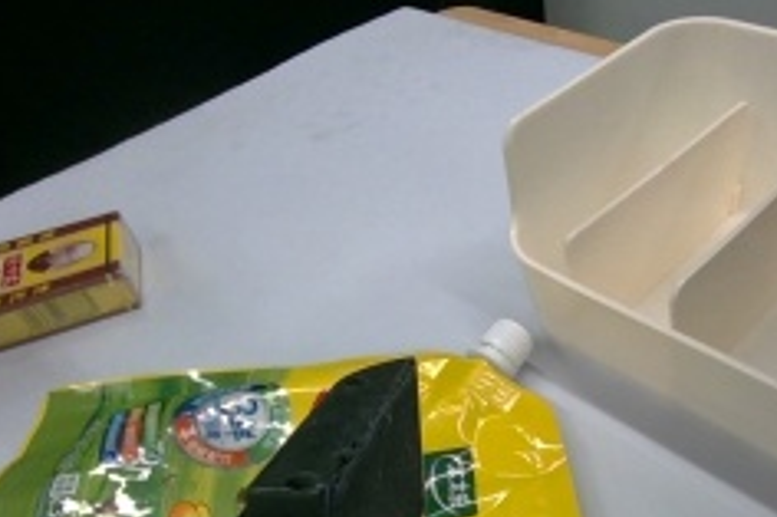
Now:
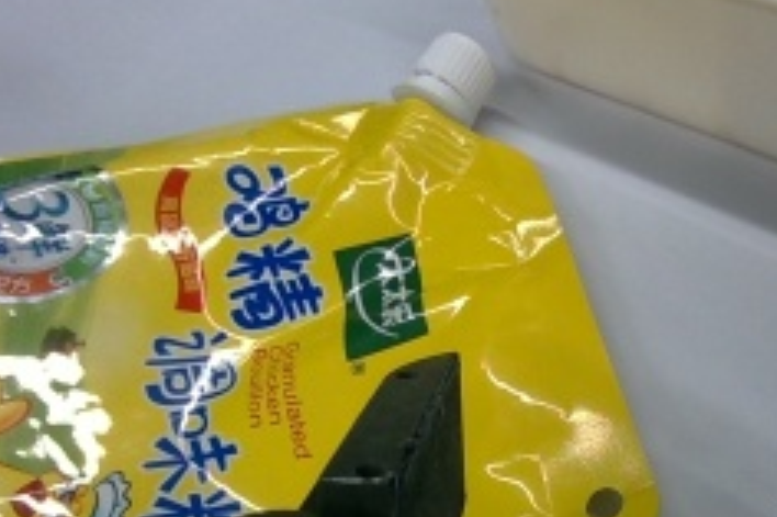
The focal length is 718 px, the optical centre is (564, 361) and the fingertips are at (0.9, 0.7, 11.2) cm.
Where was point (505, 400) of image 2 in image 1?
out of view
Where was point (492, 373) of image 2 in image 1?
out of view
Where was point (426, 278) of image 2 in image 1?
[478, 478]
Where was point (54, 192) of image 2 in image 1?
[250, 400]
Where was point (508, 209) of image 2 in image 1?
[533, 436]
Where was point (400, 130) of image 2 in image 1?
[470, 379]
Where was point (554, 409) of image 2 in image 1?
out of view
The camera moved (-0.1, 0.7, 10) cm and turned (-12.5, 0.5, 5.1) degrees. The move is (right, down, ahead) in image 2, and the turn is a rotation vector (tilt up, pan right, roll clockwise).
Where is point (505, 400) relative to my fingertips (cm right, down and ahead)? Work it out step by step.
Match in image 1: out of view, so can't triangulate
Estimated depth ~ 14.2 cm
Right of the camera = (x - centre x) * depth / focal length = (505 - 564) * 14.2 / 718 = -1.2 cm
Down from the camera = (y - centre y) * depth / focal length = (400 - 361) * 14.2 / 718 = 0.8 cm
Offset = (right, down, depth) - fingertips = (-1.2, 0.8, 14.2) - (0.9, 0.7, 11.2) = (-2.1, 0.1, 3.0) cm
Is that point where the fingertips would close? no
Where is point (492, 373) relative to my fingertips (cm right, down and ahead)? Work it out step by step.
Match in image 1: out of view, so can't triangulate
Estimated depth ~ 14.6 cm
Right of the camera = (x - centre x) * depth / focal length = (492 - 564) * 14.6 / 718 = -1.5 cm
Down from the camera = (y - centre y) * depth / focal length = (373 - 361) * 14.6 / 718 = 0.2 cm
Offset = (right, down, depth) - fingertips = (-1.5, 0.2, 14.6) - (0.9, 0.7, 11.2) = (-2.4, -0.5, 3.4) cm
Is that point where the fingertips would close? no
